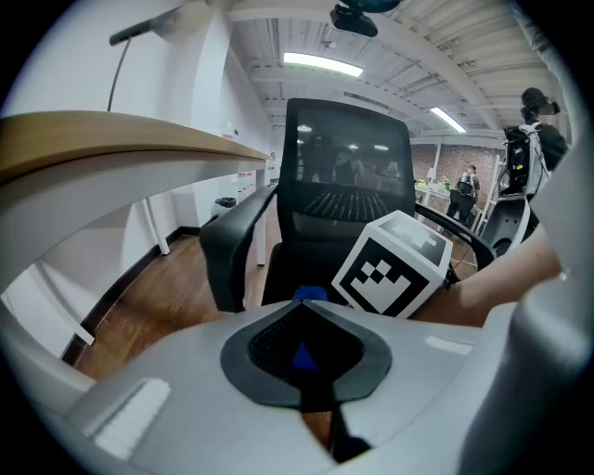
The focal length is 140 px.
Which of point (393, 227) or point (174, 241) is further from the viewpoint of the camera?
point (174, 241)

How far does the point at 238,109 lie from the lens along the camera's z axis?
2.11 metres

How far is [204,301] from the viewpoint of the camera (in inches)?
27.15

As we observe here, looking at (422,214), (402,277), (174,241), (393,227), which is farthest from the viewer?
(174,241)

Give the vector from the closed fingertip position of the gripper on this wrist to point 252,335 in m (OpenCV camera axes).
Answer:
(-0.031, -0.001, -0.049)

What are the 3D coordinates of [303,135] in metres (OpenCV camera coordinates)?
(0.019, -0.316, 0.396)

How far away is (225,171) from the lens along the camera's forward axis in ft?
0.93

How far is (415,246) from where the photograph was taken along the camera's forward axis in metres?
0.08

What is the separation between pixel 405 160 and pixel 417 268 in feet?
1.81

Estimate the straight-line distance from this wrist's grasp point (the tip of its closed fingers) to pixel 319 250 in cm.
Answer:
38.2

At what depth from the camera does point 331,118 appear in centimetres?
40.2

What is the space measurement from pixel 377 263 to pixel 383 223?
0.03 meters

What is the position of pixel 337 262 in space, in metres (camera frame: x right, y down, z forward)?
(0.130, 0.091, 0.438)

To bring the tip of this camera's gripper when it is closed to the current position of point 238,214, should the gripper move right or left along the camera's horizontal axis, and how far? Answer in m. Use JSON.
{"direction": "left", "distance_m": 0.075}

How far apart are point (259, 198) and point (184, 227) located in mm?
1496

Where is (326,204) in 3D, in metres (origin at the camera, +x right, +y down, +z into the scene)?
(0.093, -0.095, 0.439)

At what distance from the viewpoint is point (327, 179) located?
1.376 ft

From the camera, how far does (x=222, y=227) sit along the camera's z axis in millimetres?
118

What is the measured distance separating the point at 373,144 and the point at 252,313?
1.907 ft

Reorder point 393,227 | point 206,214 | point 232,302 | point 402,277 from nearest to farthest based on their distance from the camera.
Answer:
1. point 402,277
2. point 393,227
3. point 232,302
4. point 206,214

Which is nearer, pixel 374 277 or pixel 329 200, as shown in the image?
pixel 374 277

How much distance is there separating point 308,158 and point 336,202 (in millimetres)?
167

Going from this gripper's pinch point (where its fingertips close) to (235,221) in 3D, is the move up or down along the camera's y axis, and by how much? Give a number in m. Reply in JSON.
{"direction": "up", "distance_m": 0.066}

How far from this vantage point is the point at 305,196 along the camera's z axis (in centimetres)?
41.5

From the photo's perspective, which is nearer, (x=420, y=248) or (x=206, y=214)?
(x=420, y=248)

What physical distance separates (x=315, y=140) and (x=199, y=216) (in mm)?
1341

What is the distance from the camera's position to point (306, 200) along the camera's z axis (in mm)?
422
